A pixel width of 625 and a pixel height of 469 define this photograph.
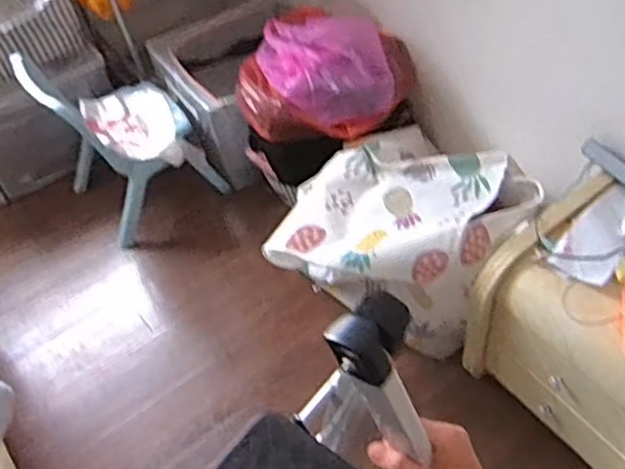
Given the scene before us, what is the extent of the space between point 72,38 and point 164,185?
518 millimetres

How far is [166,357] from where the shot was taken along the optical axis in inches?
73.97

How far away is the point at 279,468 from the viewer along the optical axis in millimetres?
548

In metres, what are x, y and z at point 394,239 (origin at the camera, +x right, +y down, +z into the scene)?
(0.182, 0.012, 1.414)

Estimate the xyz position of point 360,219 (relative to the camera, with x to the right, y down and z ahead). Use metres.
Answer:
(0.114, -0.034, 1.512)

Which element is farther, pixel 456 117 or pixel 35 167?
pixel 35 167

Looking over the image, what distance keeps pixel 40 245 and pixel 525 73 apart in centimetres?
162.3

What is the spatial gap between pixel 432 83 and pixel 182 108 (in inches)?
30.96

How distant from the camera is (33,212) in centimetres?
236.9

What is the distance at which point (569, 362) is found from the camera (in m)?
1.244

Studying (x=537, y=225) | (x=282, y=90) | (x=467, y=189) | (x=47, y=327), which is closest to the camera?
(x=537, y=225)

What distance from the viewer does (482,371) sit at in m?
1.596

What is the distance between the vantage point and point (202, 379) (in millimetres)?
1841

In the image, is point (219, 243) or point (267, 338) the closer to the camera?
point (267, 338)

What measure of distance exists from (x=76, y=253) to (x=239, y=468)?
1.787 metres

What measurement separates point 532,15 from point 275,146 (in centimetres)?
79.6

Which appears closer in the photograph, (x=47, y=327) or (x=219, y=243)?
(x=47, y=327)

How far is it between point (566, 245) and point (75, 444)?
4.269ft

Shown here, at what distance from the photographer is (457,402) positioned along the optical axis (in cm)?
171.0

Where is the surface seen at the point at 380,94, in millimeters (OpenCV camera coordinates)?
(194, -391, 1820)

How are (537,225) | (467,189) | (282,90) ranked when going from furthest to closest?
(282,90)
(467,189)
(537,225)

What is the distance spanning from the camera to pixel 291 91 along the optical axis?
179.3cm

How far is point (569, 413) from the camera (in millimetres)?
1365
